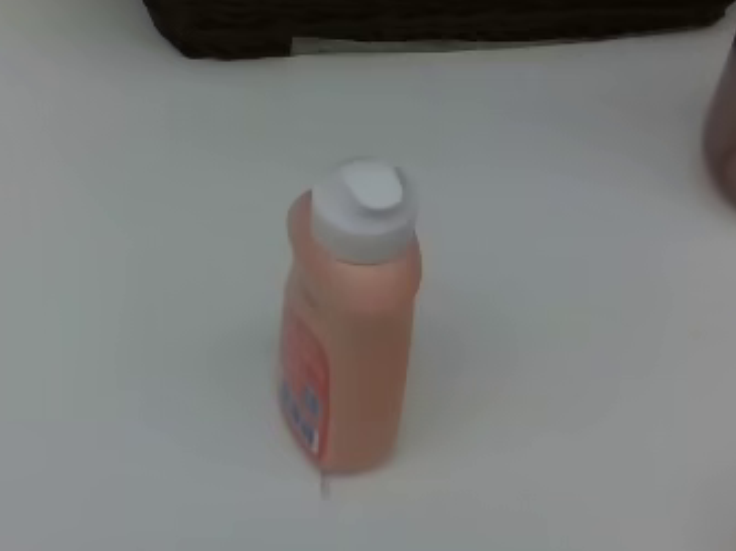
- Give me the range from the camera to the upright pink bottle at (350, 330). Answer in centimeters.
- 36.1 cm
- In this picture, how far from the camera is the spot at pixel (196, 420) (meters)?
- 0.429 m
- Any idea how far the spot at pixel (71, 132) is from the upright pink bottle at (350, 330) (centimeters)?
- 19.0 cm
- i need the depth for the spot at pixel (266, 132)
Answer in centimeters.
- 50.8 cm
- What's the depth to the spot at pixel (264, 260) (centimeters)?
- 47.1 cm
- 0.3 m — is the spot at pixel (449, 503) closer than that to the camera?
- No
